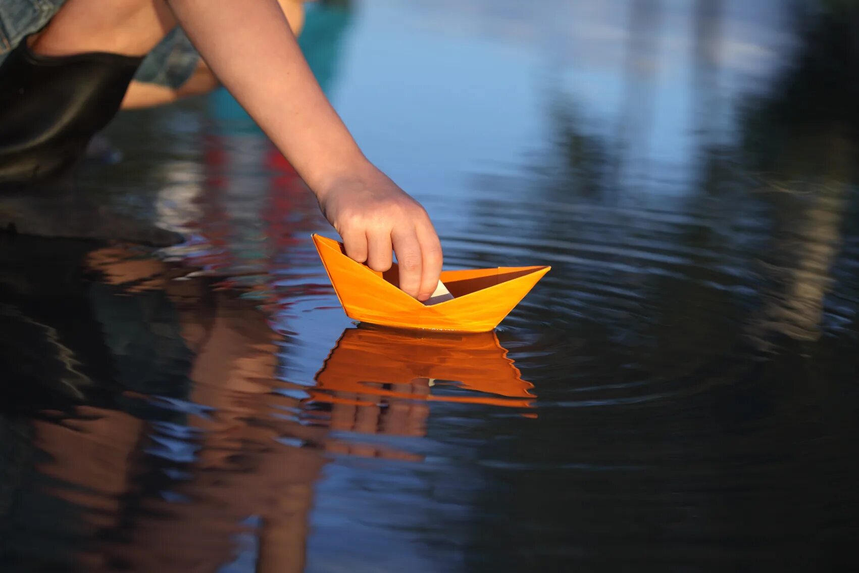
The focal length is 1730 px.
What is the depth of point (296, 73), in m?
1.12
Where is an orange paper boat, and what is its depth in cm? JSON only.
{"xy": [410, 312], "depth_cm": 120.2}
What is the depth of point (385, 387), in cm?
109.5
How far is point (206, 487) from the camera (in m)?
0.94
